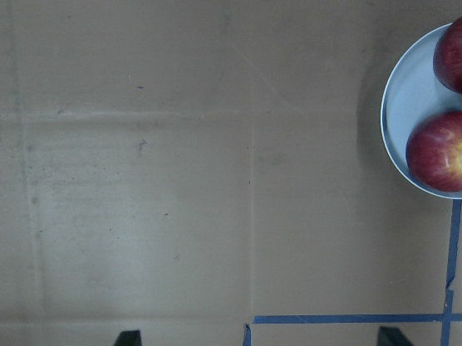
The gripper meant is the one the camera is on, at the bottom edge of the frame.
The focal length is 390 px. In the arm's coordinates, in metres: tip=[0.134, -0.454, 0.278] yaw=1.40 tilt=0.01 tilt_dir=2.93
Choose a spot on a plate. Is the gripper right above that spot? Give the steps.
Plate: at (414, 95)
Where the gripper would land: (241, 228)
Gap right in the image: about 0.187 m
Gap up in the image: about 0.142 m
Image right, in the arm's axes = (cos(yaw), sin(yaw)) = (cos(1.40), sin(1.40)) = (0.170, 0.985)
Image up, in the arm's axes = (-sin(yaw), cos(yaw)) = (-0.985, 0.170)
Move = gap right * image right + gap up * image up = 0.187 * (0.170, 0.985) + 0.142 * (-0.985, 0.170) = (-0.108, 0.208) m
Goal = tip + move = (0.134, -0.454) + (-0.108, 0.208) = (0.026, -0.246) m
Length of the move = sqrt((-0.108)^2 + 0.208^2) = 0.234 m
Lined up (within 0.02 m)? 0.234 >= 0.02, so no
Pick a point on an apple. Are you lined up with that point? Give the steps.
Apple: at (449, 147)
Where the gripper would land: (241, 228)
Gap right in the image: about 0.192 m
Gap up in the image: about 0.085 m
Image right, in the arm's axes = (cos(yaw), sin(yaw)) = (cos(1.40), sin(1.40)) = (0.170, 0.985)
Image up, in the arm's axes = (-sin(yaw), cos(yaw)) = (-0.985, 0.170)
Move = gap right * image right + gap up * image up = 0.192 * (0.170, 0.985) + 0.085 * (-0.985, 0.170) = (-0.051, 0.204) m
Goal = tip + move = (0.134, -0.454) + (-0.051, 0.204) = (0.083, -0.250) m
Length of the move = sqrt((-0.051)^2 + 0.204^2) = 0.210 m
Lined up (within 0.02 m)? 0.210 >= 0.02, so no
